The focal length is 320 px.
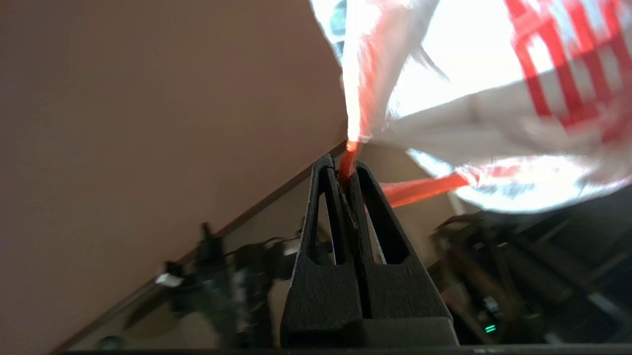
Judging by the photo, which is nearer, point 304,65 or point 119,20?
point 119,20

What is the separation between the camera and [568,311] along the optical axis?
1.257ft

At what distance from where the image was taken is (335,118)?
2.664 feet

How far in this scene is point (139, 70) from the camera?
24.50 inches

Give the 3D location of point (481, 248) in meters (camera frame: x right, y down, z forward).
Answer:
(0.248, 0.103, 0.485)

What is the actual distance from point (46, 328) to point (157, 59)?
77.5 centimetres

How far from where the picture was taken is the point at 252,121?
2.439 ft

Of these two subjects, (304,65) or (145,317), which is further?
(145,317)

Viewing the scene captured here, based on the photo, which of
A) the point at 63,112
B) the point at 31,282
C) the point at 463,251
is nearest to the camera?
the point at 463,251

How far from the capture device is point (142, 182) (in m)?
0.740

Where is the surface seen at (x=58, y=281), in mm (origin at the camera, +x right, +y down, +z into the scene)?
(-644, 251, 791)

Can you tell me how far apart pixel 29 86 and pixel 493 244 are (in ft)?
2.767

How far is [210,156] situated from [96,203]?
0.281 metres

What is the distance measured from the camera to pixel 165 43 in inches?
24.32

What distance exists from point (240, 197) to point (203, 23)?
415 millimetres

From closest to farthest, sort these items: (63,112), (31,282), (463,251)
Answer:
(463,251), (63,112), (31,282)

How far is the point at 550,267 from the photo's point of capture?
1.406 feet

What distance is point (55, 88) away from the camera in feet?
1.948

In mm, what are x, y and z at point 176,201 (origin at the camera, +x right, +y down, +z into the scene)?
(-349, 51, 789)

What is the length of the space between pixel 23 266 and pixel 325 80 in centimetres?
83.1

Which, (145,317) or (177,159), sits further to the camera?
(145,317)

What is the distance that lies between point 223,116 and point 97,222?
0.395 meters

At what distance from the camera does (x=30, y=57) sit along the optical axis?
55.9 centimetres
